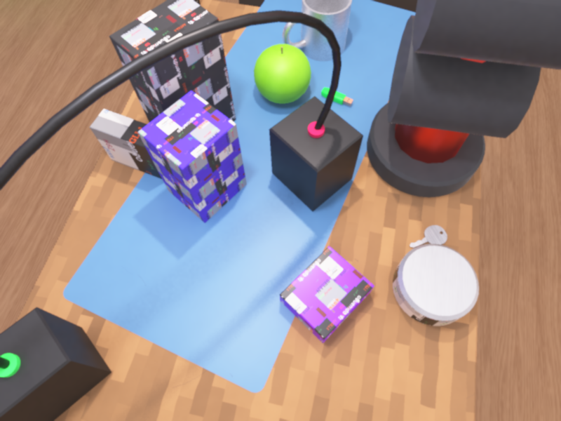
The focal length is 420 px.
In this image, is the box at (x=123, y=141) over 80 cm away from the camera?
No
In this image, is the key at (x=432, y=236) over 80 cm away from the camera?
No
In this image, is the spot at (x=315, y=139) over 60 cm away from the camera?
No
